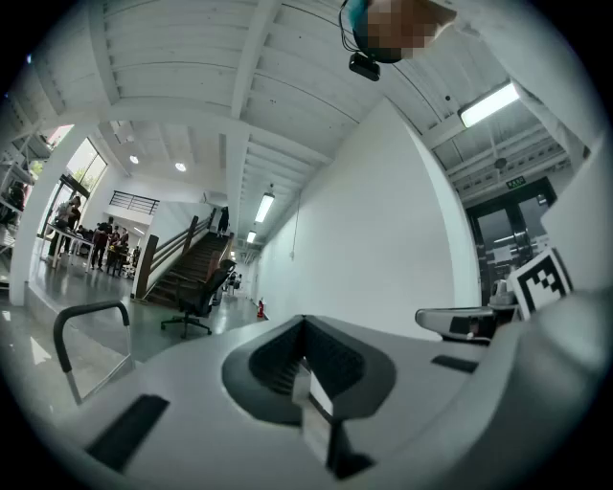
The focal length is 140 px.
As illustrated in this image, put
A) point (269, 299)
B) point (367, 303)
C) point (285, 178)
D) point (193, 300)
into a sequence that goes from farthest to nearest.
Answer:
1. point (269, 299)
2. point (285, 178)
3. point (193, 300)
4. point (367, 303)

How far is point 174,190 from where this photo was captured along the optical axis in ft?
14.665

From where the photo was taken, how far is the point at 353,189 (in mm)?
1183

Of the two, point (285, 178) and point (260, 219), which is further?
point (260, 219)

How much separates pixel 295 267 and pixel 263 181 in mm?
1665

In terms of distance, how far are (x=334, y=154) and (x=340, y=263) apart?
1.443 meters

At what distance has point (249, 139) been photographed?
163.5 centimetres

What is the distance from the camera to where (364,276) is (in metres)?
0.885

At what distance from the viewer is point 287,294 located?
2050 mm

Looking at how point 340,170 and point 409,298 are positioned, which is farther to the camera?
point 340,170

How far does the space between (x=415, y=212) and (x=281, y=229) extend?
2897 millimetres

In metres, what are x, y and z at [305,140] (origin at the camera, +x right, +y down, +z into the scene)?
(-0.004, -1.343, 1.597)

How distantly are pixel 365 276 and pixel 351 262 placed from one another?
0.550 feet

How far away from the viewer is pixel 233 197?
2.707 meters

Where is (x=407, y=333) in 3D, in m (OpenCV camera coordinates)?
(0.473, 0.408, 0.527)

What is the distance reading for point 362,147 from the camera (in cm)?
116.7

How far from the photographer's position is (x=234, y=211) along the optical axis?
10.736 ft
